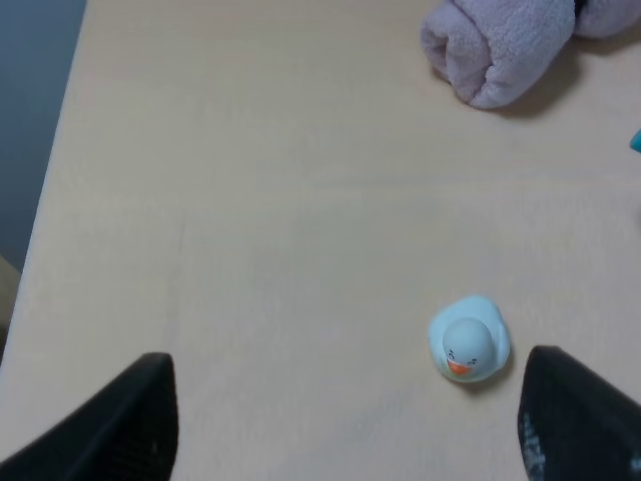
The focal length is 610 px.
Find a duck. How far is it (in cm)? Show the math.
Location: (469, 339)
Edge pixels: (450, 305), (486, 377)
Apparent size = sqrt((486 - 450)^2 + (377 - 305)^2) = 80 px
Physical size ≈ 4.6 cm
Distance from the camera = focal length * physical size / apparent size = 610 * 4.6 / 80 = 35.1 cm
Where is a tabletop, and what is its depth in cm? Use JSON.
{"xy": [249, 200], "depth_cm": 43.5}
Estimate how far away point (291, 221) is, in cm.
42.3
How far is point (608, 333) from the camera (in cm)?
36.9
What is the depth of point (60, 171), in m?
0.458
